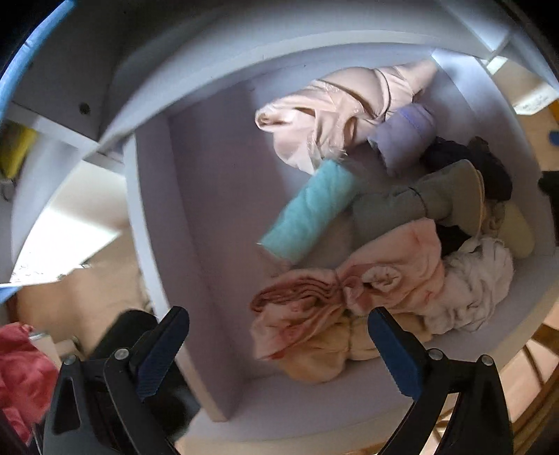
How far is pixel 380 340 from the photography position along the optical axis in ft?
0.294

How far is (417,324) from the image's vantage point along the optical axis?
0.727 ft

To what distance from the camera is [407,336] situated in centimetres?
7.6

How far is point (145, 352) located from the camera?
0.065m
